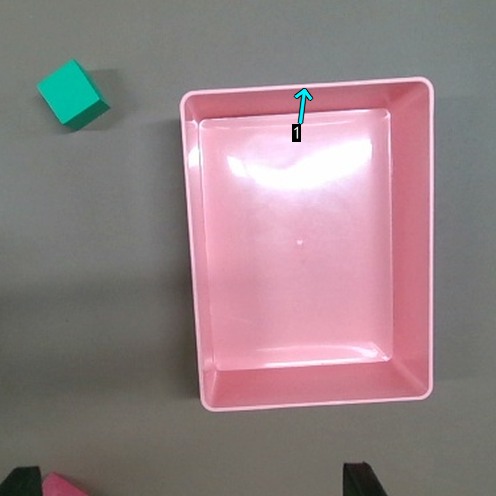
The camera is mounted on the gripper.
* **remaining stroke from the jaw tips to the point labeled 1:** 13.9 inches
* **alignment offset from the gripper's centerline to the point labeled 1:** 3.5 inches to the right, 8.2 inches up
